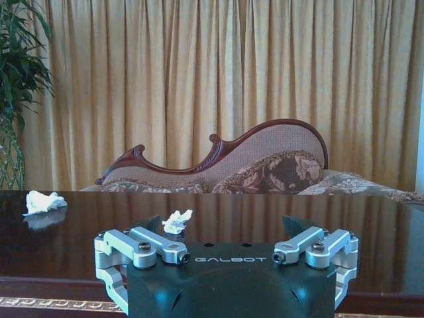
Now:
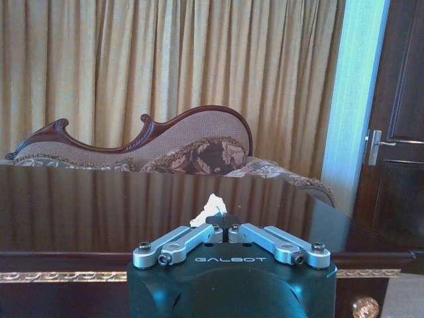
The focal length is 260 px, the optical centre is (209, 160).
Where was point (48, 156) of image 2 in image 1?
[129, 180]
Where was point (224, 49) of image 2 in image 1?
[288, 60]
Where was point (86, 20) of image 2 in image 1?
[155, 54]
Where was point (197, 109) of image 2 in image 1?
[265, 124]
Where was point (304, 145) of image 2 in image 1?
[388, 153]
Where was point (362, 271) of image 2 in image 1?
out of view
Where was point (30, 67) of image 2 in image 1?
[111, 102]
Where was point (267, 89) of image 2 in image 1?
[338, 95]
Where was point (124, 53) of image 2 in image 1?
[190, 78]
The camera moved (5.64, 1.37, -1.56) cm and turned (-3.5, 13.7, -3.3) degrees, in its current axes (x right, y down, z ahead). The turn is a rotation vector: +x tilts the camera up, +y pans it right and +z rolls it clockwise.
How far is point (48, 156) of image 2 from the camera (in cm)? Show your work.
Same point in image 1: (129, 180)
Lens distortion: small
Corrected for the turn = (129, 180) rotated by (3.5, -13.7, 3.3) degrees = (54, 158)
Parallax in x = 54 - 48 = 6 px, too small to triangulate
Depth by eye ≈ 159.7 cm
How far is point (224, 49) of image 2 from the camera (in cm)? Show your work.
Same point in image 1: (288, 60)
Lens distortion: small
Corrected for the turn = (288, 60) rotated by (3.5, -13.7, 3.3) degrees = (231, 49)
Parallax in x = 231 - 224 = 7 px, too small to triangulate
Depth by eye ≈ 241.9 cm
